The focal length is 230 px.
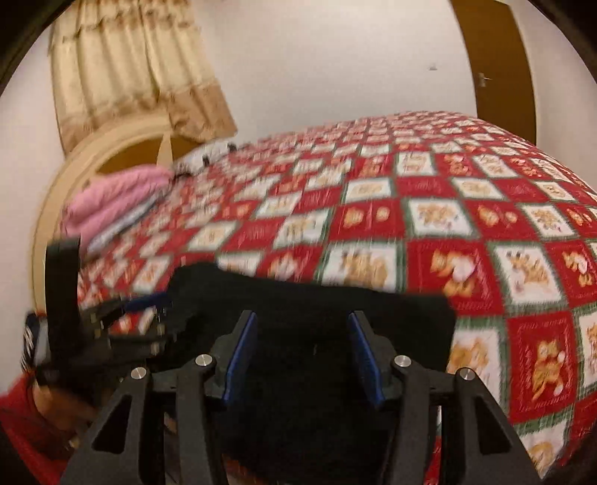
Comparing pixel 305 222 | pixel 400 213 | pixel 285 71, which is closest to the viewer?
pixel 400 213

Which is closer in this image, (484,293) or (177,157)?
(484,293)

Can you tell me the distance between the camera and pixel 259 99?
6.514 feet

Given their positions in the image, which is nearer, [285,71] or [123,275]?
[123,275]

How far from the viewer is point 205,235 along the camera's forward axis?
1.318 feet

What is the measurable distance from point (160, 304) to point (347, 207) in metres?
0.288

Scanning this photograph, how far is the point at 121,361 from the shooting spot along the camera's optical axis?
0.112 metres

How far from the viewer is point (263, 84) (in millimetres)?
1872

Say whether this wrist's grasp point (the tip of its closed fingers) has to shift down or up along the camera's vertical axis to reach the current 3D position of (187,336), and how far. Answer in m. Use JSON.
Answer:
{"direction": "down", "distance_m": 0.032}

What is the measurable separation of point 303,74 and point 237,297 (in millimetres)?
2405

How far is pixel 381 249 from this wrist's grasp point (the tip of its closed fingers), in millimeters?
144

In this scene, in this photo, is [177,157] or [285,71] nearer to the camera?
[177,157]

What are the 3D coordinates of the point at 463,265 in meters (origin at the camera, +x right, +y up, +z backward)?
(0.162, -0.008, -0.187)

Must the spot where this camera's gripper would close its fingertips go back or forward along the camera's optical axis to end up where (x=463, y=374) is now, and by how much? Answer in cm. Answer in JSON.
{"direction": "back", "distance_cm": 7.1}

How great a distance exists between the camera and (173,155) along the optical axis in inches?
50.68

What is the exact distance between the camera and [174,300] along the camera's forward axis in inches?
8.86

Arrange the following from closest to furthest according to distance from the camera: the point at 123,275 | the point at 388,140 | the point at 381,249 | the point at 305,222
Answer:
the point at 381,249
the point at 305,222
the point at 123,275
the point at 388,140

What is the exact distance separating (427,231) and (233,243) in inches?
10.90

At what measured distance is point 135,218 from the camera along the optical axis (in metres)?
0.725

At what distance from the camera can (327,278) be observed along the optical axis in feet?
0.756

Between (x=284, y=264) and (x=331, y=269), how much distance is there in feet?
0.204

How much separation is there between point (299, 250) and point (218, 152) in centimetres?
126.2

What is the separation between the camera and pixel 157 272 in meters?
0.350

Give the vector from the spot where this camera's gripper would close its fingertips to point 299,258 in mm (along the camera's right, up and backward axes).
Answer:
(-3, 34, -141)

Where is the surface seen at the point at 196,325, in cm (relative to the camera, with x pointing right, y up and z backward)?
(-9.3, -6.1, -18.2)

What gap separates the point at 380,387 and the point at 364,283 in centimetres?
15.4

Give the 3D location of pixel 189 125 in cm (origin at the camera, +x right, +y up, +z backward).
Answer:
(-82.1, 96.8, -135.0)
